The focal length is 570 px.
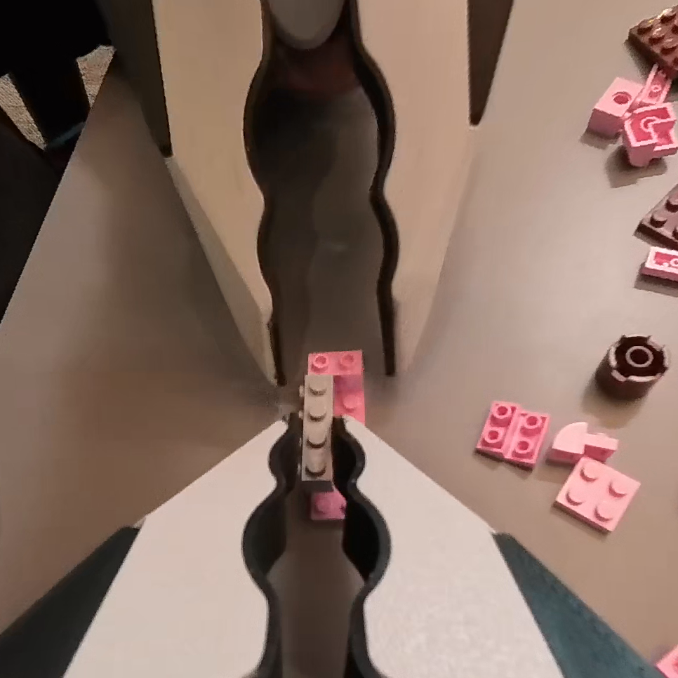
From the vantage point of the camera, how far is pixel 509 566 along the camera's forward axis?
8.2 cm

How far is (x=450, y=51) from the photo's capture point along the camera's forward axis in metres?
0.15

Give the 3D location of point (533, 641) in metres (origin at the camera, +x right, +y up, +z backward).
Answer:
(0.026, -0.040, -0.069)

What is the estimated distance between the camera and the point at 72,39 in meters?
0.31

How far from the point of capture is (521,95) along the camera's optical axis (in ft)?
0.78

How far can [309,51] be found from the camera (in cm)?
19.4

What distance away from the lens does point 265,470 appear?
0.348 feet

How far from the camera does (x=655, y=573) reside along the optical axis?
0.453ft

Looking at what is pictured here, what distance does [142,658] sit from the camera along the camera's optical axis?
0.06 meters

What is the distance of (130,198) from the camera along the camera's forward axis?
0.770 feet

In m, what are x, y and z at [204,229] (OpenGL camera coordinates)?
(-0.035, 0.025, -0.157)

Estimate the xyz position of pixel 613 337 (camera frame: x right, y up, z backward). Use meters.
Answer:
(0.082, -0.002, -0.178)
